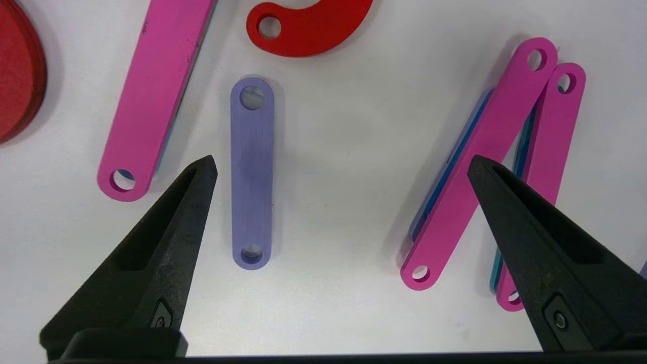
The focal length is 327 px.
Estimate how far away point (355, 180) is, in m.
0.158
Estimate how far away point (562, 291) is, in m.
0.075
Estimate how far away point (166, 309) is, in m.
0.077
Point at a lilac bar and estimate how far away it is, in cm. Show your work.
Position in the image: (251, 171)
Endpoints: (252, 77), (254, 269)
Apparent size = √((254 − 252)² + (269 − 77)²) = 192 px
Real size ≈ 8.7 cm
Distance = focal length × real size ÷ apparent size = 327 × 8.7 ÷ 192 = 14.8 cm
